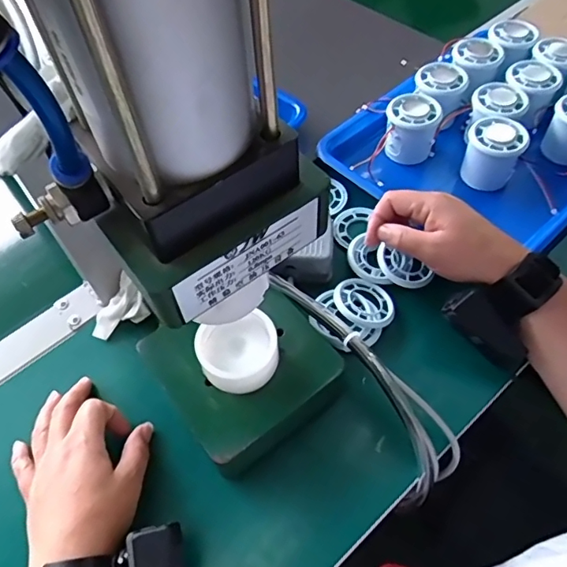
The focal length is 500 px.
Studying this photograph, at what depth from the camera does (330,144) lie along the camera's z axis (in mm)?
564

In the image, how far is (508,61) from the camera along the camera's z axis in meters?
0.602

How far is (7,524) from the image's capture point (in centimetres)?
38.3

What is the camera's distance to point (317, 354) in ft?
1.323

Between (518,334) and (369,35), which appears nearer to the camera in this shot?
(518,334)

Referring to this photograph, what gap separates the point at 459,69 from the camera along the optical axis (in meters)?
0.587

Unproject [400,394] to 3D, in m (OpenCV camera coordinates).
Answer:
(0.091, 0.087, 0.398)

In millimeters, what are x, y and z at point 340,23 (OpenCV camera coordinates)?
(90, -415, 800)

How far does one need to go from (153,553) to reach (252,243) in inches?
8.79

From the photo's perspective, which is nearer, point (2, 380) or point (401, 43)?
point (2, 380)

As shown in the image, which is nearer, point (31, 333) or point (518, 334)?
point (518, 334)

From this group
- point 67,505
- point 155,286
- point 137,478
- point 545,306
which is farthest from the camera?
point 545,306

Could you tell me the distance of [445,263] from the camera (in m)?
0.417

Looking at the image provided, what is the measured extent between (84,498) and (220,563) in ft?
0.365

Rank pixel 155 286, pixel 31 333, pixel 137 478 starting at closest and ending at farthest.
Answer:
pixel 155 286
pixel 137 478
pixel 31 333

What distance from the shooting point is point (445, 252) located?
1.348 ft

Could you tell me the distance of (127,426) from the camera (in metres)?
0.410

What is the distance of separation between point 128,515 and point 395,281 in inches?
11.78

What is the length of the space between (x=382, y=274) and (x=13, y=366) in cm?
35.1

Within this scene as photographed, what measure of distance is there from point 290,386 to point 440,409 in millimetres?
149

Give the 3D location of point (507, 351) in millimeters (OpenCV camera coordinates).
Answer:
(182, 55, 414)

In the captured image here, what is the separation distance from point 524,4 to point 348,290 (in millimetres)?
667

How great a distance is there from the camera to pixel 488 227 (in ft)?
1.379
